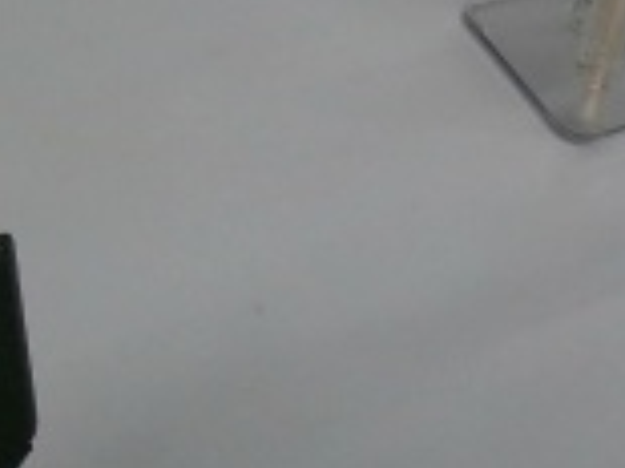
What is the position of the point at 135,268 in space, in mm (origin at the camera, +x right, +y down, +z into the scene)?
(-38, 8, 194)

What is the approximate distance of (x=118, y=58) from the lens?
0.233 meters

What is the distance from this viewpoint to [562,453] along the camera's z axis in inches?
6.82

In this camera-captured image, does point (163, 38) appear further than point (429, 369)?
Yes

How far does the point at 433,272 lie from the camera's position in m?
0.199

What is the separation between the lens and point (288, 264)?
197 mm

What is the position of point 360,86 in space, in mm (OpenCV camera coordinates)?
(13, -39, 234)

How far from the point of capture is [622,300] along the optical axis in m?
0.198

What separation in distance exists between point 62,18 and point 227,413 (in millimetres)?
124

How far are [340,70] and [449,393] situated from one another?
0.098 meters

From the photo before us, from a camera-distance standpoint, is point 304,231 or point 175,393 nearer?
point 175,393

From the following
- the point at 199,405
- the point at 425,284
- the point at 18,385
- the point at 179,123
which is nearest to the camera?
the point at 18,385

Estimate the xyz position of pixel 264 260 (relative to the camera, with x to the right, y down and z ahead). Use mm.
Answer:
(-10, 6, 197)

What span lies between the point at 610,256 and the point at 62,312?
12.5 cm

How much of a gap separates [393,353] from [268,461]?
3.6cm

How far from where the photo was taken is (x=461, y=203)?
212 millimetres

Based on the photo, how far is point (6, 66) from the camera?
0.228 meters

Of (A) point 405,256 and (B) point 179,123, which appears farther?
(B) point 179,123

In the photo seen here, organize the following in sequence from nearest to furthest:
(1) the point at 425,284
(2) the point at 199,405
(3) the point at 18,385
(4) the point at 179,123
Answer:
1. (3) the point at 18,385
2. (2) the point at 199,405
3. (1) the point at 425,284
4. (4) the point at 179,123

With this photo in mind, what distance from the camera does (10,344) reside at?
0.089m

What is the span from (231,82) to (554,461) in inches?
4.90

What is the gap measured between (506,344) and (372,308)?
3.0 centimetres

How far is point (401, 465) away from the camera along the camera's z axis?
169 mm
